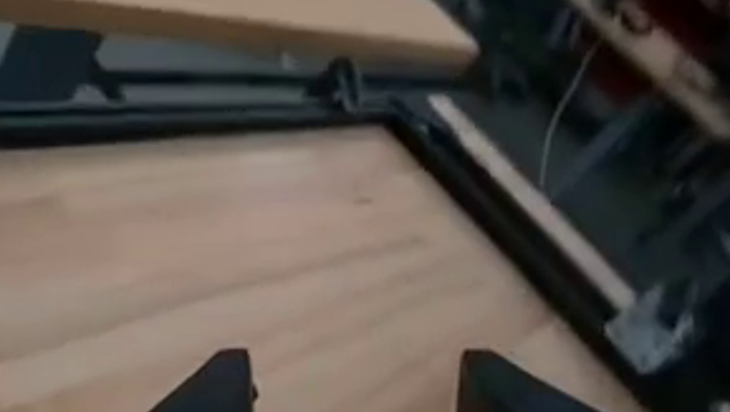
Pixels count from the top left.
The z-distance from the camera to the spot at pixel 597,206 is 330.6 centimeters.
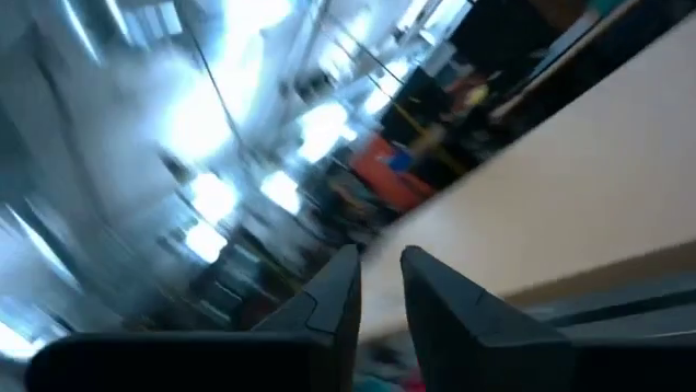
The z-distance from the camera to the spot at pixel 433,65 is 342.4 centimeters.
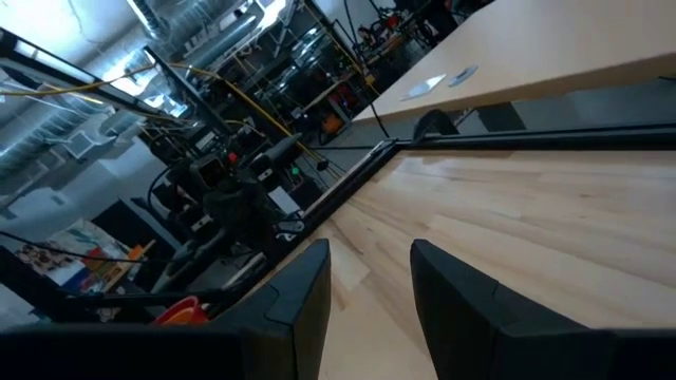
The z-distance from the camera to the spot at pixel 433,319 is 9.3 centimeters.
